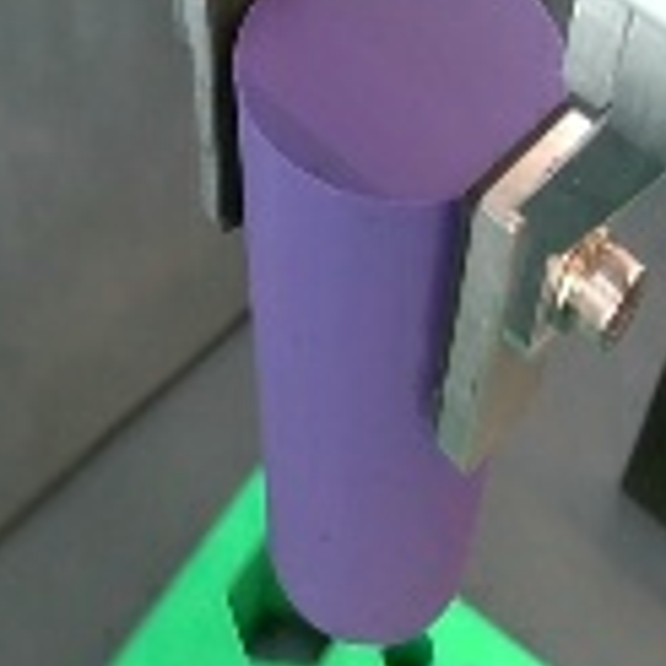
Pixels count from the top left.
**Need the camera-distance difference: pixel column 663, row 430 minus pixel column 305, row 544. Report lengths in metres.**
From the camera, pixel column 663, row 430 is more distant than pixel column 305, row 544 by 0.247 meters.

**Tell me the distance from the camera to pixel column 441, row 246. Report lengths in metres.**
The depth at pixel column 441, row 246 is 0.126 meters.

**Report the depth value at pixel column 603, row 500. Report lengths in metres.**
Relative to the camera, pixel column 603, row 500 sits at a depth of 0.451 meters.

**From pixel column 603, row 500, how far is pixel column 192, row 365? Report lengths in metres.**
From pixel column 603, row 500 to pixel column 192, row 365 it is 0.235 meters.

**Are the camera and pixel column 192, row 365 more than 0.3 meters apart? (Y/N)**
Y

